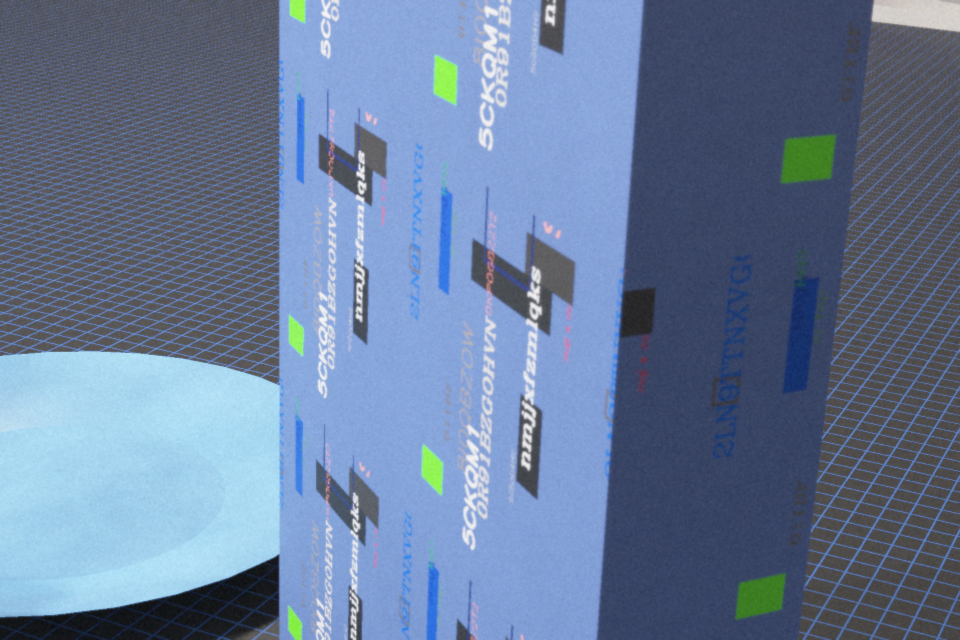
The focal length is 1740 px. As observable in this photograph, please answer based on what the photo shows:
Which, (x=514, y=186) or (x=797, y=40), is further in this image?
(x=514, y=186)

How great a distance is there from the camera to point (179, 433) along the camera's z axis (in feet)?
2.443

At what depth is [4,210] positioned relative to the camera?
3.443 ft

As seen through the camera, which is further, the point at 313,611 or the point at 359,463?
the point at 313,611

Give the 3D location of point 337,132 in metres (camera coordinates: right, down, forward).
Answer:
(-0.039, -0.051, 0.474)

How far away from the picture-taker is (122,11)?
165.0 cm

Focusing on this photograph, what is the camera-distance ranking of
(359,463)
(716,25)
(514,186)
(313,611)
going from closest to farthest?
(716,25)
(514,186)
(359,463)
(313,611)

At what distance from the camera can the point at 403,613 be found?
0.471m

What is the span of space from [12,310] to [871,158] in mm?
640

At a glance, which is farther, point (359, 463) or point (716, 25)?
point (359, 463)

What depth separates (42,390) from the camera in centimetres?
76.8

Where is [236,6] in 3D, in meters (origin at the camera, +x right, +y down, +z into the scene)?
(-0.237, -0.305, 1.697)

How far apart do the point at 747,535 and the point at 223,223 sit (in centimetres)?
70.5

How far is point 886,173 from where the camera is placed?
121.1 centimetres

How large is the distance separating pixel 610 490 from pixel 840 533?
35.9cm

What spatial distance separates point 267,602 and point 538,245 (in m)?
0.292

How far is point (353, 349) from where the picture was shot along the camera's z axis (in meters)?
0.482

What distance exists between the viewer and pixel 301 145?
0.501m

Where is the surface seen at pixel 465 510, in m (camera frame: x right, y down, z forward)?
(-0.004, 0.046, 0.425)

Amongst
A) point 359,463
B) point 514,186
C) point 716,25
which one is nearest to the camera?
point 716,25

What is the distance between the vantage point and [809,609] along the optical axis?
0.636m

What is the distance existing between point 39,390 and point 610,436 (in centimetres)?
46.9

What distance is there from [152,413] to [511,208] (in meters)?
0.409
